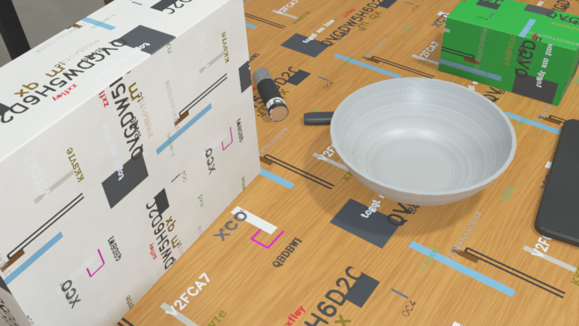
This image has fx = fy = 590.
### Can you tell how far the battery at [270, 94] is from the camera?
54.1 cm.

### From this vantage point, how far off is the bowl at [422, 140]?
50.5 cm.

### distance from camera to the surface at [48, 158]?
29.0 cm.

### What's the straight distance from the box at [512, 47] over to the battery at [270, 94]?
22.4 cm.

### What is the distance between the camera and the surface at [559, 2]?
67.9 cm.

